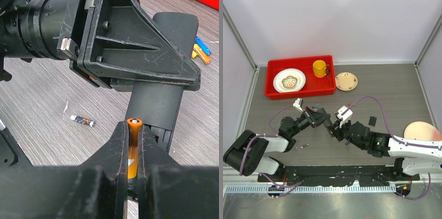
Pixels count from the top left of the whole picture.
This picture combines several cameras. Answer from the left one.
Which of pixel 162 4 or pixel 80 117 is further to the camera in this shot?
pixel 162 4

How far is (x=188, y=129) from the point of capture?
1.073ft

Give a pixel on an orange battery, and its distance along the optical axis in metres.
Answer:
(133, 132), 0.136 metres

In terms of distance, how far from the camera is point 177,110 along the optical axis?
0.526 ft

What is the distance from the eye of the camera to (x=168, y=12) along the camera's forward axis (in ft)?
0.57

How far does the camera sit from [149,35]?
16.6 centimetres

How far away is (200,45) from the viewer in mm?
368

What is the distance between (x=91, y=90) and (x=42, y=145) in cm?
12.3

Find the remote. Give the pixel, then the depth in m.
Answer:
[155, 103], 0.160 m

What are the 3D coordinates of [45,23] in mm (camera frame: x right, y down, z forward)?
(-54, -73, 193)

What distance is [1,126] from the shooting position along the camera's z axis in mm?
418

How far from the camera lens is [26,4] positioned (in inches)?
7.98

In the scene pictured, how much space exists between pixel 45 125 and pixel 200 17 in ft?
1.14

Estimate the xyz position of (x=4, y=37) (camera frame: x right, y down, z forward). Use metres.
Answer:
(-0.096, -0.067, 0.215)

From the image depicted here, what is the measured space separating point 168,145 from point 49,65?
351 mm

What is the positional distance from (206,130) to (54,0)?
0.26 metres

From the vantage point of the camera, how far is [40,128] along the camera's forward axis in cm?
39.7

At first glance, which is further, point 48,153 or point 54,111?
point 54,111

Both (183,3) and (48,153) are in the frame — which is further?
(183,3)
